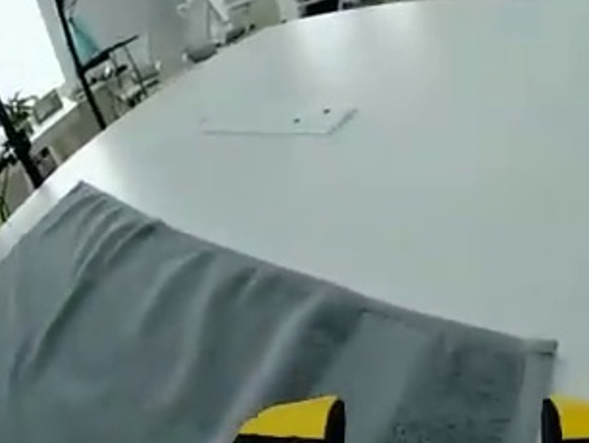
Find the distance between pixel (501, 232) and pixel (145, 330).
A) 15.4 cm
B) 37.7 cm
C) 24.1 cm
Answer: C
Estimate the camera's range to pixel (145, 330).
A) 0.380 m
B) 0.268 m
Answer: B
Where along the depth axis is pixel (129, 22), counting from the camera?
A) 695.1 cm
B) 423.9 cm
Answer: B
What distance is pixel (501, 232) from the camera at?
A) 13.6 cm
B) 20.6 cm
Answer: B
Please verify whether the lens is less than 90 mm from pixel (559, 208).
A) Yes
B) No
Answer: B
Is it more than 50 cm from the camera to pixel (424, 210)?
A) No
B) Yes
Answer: A
